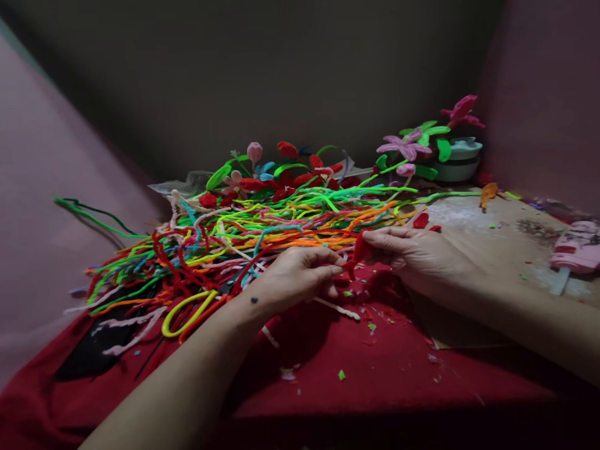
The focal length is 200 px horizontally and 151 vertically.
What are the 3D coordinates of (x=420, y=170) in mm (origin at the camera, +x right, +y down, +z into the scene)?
(243, -145, 389)

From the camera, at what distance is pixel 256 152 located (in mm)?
396

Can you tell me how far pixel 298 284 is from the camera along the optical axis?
7.14 inches

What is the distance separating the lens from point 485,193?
0.35m

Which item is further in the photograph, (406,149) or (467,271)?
(406,149)

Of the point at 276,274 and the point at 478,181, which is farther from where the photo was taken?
the point at 478,181

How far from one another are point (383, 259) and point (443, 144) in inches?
12.52

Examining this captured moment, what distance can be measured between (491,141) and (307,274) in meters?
0.49

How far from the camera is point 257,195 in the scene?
441 mm

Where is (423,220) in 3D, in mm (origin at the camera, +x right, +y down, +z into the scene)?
(211, -9, 330)

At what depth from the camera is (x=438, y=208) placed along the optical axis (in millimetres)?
359

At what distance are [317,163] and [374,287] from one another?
31.4 centimetres

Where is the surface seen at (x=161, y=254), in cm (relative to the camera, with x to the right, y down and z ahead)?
(-22.4, 6.5, 33.3)

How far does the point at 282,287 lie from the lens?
177 mm

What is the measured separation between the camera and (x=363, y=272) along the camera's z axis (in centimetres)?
28.3

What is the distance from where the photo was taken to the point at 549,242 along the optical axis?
250mm

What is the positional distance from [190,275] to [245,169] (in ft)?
1.07

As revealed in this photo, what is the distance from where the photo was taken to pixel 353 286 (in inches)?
10.55

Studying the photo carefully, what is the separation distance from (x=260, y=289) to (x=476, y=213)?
379 mm

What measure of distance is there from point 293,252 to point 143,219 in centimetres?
43.3

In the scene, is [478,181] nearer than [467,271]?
No
